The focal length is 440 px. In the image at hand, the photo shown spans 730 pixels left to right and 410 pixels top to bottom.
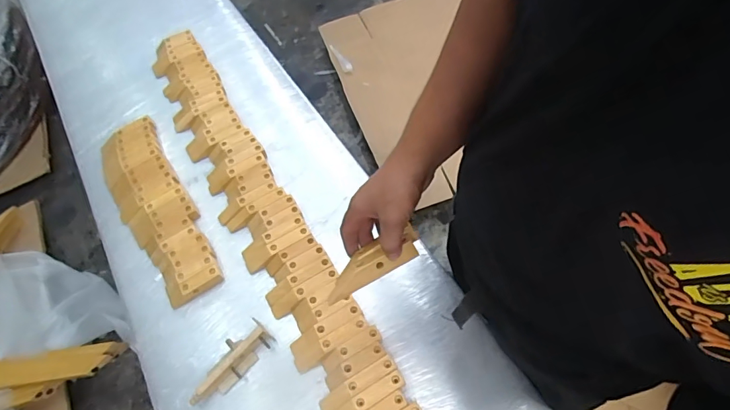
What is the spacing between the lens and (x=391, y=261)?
544mm

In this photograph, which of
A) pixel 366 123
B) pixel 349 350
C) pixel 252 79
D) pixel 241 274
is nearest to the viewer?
pixel 349 350

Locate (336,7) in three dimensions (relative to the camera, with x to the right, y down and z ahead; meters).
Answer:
(-0.145, -1.017, 2.270)

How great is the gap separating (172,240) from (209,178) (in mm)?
154

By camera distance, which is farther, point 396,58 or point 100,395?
point 396,58

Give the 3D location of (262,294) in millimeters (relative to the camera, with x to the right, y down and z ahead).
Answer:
(-178, 155, 763)

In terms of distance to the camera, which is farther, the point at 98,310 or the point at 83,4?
the point at 98,310

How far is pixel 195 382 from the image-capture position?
2.324 ft

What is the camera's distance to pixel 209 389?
676 millimetres

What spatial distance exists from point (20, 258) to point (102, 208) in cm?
89.1

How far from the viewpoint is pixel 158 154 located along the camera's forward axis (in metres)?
0.942

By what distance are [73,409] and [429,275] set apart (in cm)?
123.4

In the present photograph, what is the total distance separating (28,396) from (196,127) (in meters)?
0.946

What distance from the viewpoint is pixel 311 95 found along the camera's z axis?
196.0 cm

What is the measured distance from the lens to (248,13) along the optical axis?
2.283 metres

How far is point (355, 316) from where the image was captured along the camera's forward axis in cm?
70.8

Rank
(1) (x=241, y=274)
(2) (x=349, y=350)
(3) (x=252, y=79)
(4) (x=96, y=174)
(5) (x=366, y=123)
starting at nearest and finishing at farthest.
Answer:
(2) (x=349, y=350) < (1) (x=241, y=274) < (4) (x=96, y=174) < (3) (x=252, y=79) < (5) (x=366, y=123)

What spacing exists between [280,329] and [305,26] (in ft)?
6.149

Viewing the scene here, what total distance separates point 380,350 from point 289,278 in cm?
20.0

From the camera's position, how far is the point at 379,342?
26.84 inches

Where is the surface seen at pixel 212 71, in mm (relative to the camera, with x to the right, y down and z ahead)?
(-365, -319, 1055)

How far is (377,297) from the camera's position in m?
0.746
